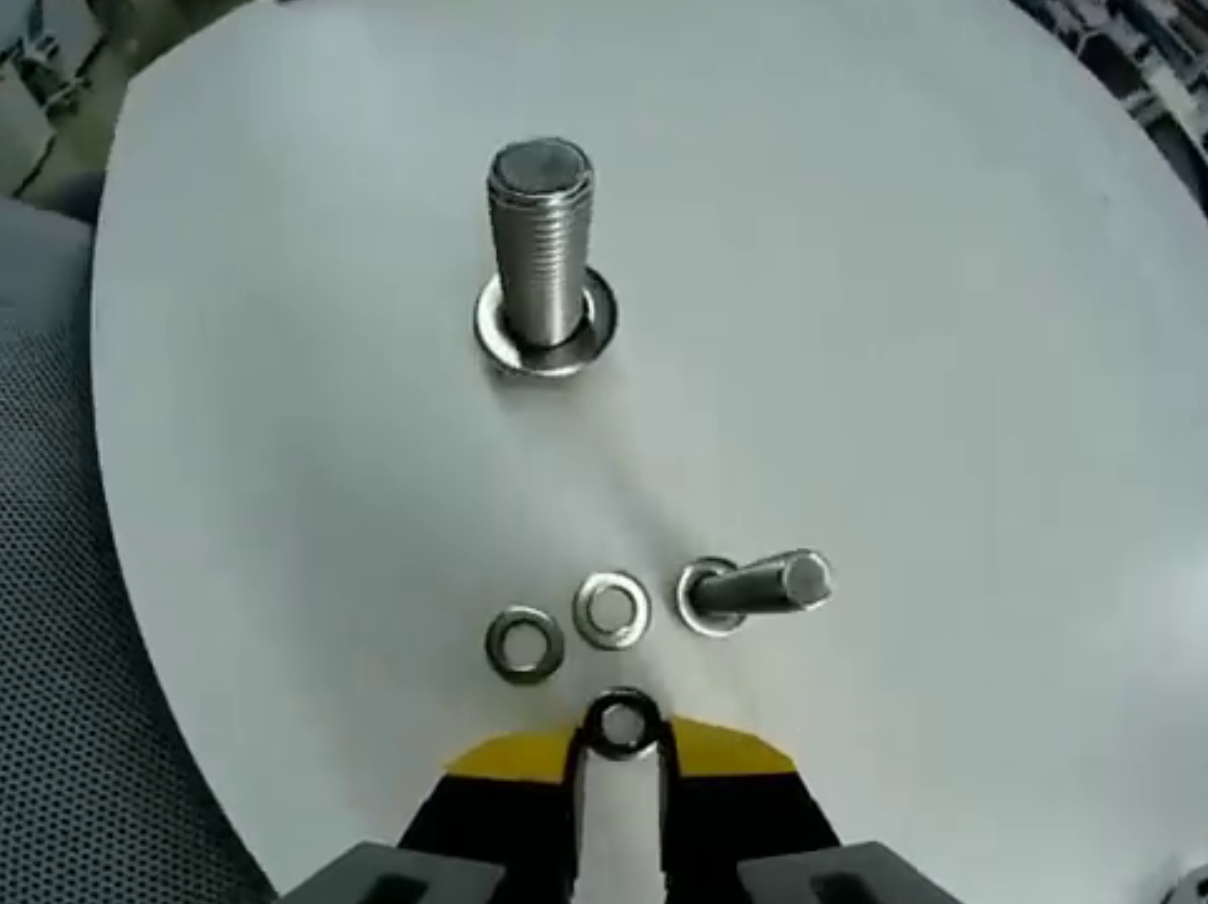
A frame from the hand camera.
The camera sees the washer seen at [610, 639] at a depth of 131 mm.
The washer seen at [610, 639] is approximately 20 mm in width.
